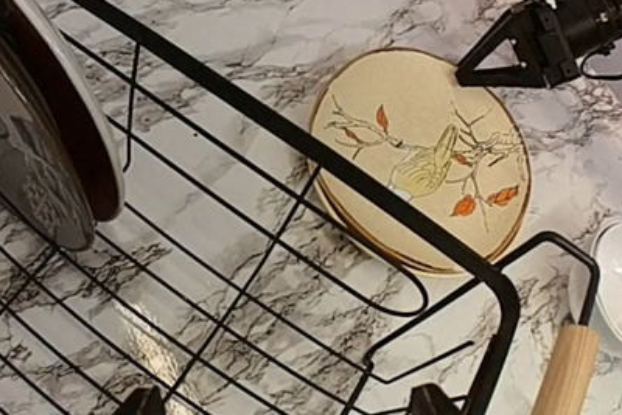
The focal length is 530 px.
Compared with the left side of the image, does the right side show less or more of the round cream-yellow glazed plate seen at (436, 140)?
A. less
B. more
Answer: B
Suppose a sheet of paper hides the photo's left half. Would most of the round cream-yellow glazed plate seen at (436, 140) be hidden?
A. no
B. yes
Answer: A
